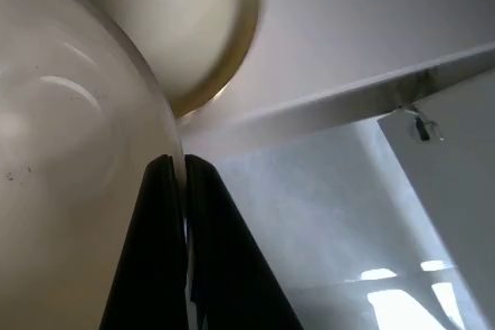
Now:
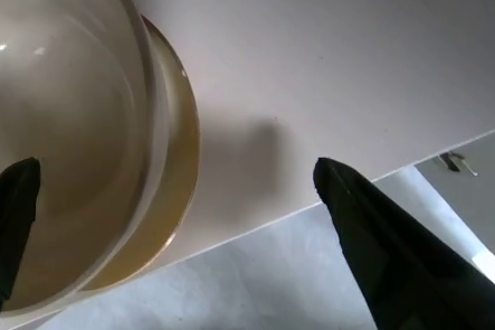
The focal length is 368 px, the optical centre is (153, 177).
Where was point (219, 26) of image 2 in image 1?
out of view
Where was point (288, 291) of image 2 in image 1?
[257, 241]
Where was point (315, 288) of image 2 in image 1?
[281, 242]
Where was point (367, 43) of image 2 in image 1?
out of view
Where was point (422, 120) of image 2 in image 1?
[425, 29]
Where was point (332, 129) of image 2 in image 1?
[355, 29]
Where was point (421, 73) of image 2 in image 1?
out of view
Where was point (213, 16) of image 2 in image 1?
out of view
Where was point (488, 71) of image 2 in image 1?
out of view
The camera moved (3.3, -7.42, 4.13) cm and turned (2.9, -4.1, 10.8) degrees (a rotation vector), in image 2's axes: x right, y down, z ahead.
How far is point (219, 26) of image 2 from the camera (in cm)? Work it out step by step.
Same point in image 1: out of view, so can't triangulate
Depth ≈ 18.2 cm
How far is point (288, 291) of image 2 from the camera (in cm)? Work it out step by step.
Same point in image 1: (257, 241)
Lens distortion: small
With the camera's turn undone = (257, 241) rotated by (-2.9, 4.1, -10.8) degrees = (299, 238)
Shift in y = 238 - 291 = -53 px
Pixels from centre = 238 - 177 = 61 px
Depth = (focal length × move down - pixels from centre × move ahead) / shift = (368 × (-7.42) - 61 × 4.13) / (-53) = (-2730.56 - 251.93) / (-53) = -2982.49 / (-53) = 56.3 cm
